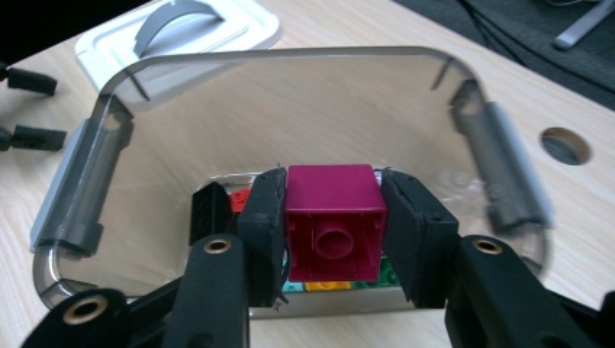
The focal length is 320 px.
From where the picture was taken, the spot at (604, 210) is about 29.1 centimetres away.
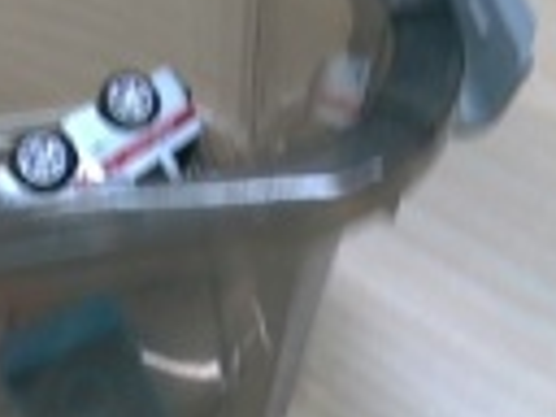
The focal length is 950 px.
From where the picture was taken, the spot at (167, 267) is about 12.6 centimetres away.
